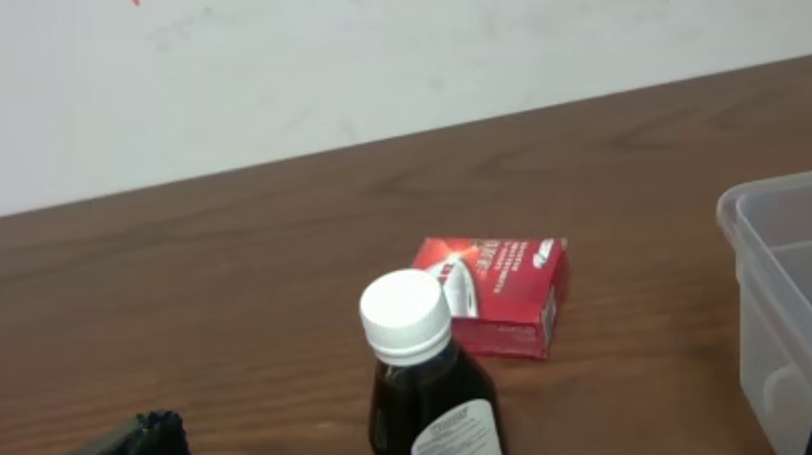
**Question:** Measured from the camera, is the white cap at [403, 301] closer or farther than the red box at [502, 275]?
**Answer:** Closer

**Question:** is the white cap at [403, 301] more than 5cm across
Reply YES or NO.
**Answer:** NO

